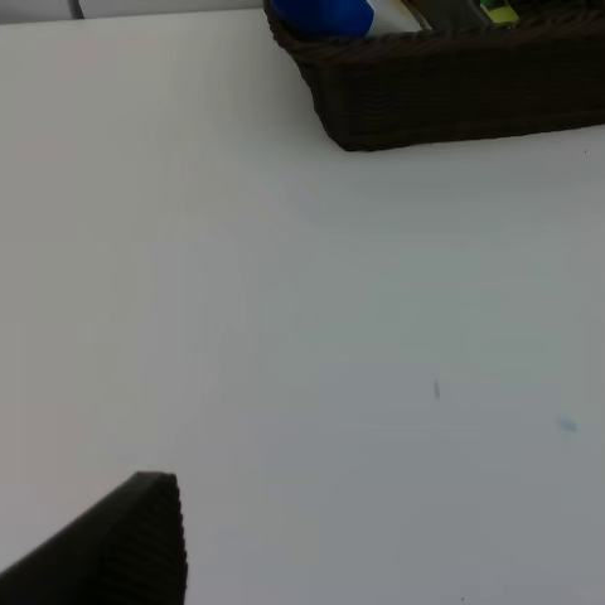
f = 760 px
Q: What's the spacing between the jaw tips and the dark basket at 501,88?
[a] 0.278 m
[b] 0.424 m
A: b
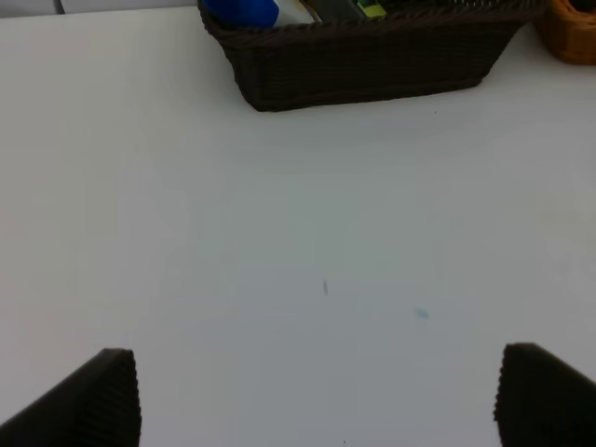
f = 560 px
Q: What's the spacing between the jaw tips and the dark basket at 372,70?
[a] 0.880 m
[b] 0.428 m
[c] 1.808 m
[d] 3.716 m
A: b
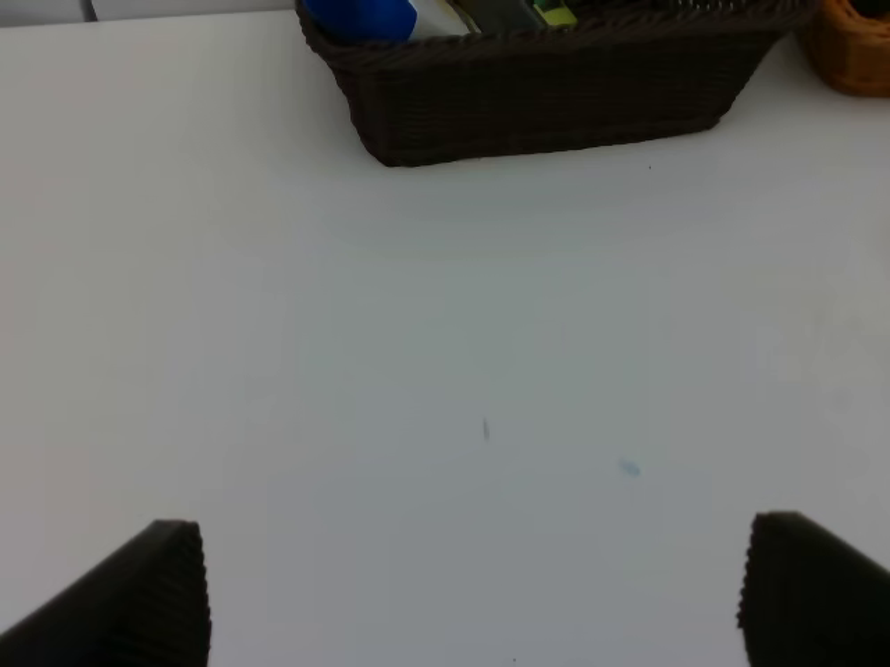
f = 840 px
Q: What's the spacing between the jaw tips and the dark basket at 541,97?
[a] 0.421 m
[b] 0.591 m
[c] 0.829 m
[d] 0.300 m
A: a
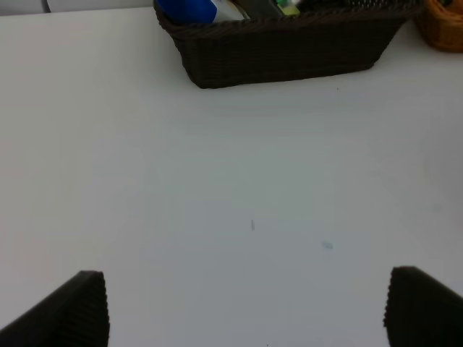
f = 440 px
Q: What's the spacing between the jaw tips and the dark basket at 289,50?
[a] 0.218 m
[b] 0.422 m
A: b
